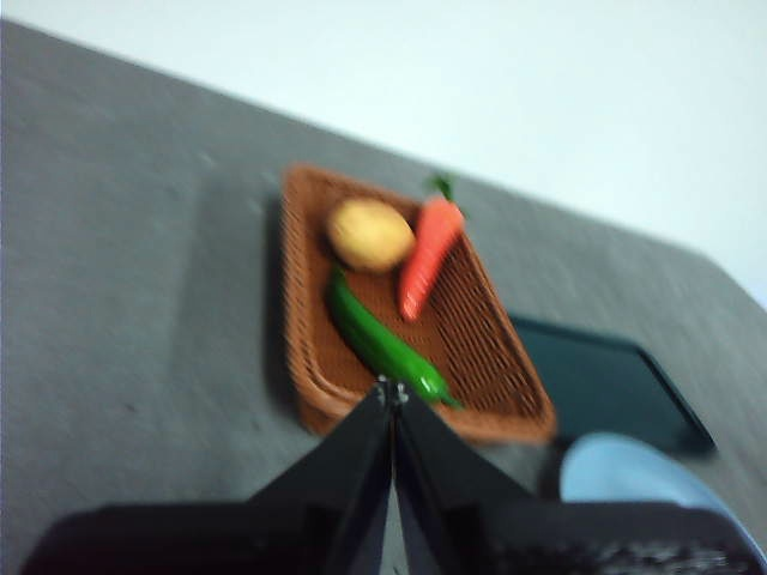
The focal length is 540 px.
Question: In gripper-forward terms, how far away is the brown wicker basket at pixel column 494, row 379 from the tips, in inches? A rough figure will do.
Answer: Close to 10 inches.

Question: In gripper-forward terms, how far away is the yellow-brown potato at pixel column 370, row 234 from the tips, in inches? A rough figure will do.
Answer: Close to 14 inches.

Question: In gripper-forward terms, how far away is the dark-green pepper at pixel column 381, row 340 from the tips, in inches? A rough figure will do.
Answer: Close to 10 inches.

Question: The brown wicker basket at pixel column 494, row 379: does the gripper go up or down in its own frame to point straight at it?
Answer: Go down.

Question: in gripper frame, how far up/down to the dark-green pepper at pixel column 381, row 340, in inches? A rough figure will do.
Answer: The up/down move of the end effector in its own frame that lines it up with the dark-green pepper at pixel column 381, row 340 is 4 inches down.

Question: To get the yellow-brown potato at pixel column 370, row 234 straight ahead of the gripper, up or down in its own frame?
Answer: The gripper should go down.

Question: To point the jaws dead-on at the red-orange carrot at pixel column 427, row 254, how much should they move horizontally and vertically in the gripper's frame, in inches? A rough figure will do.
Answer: The gripper should go 1 inch right and 3 inches down.

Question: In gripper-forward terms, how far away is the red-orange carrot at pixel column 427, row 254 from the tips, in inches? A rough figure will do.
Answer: Close to 15 inches.

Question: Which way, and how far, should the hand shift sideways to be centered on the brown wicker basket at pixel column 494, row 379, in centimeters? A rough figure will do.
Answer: That's 8 centimeters right.

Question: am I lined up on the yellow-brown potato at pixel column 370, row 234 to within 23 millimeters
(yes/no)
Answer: no

